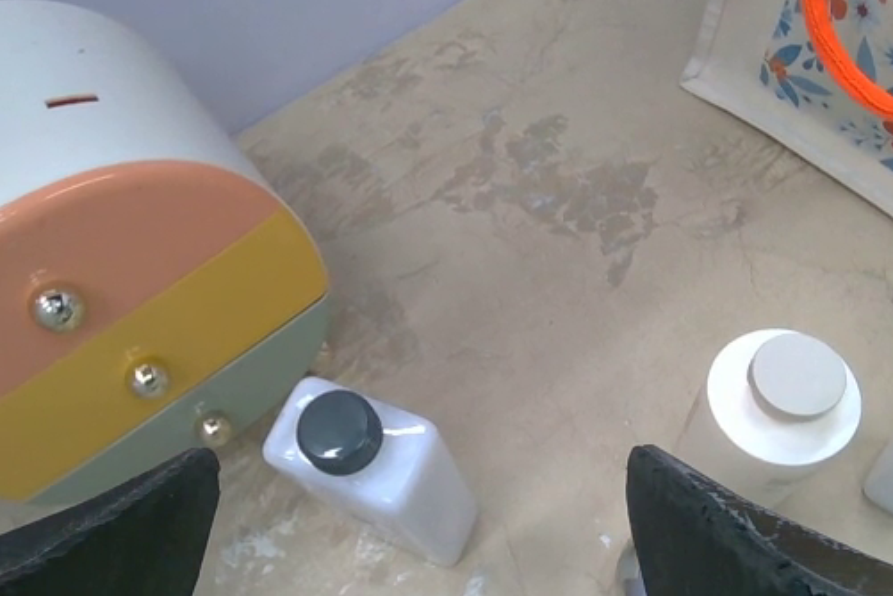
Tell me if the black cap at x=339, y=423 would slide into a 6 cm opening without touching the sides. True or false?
true

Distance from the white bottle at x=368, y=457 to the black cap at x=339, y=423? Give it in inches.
0.7 in

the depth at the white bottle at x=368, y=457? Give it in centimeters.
29.7 cm

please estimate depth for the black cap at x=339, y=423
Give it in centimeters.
29.5 cm

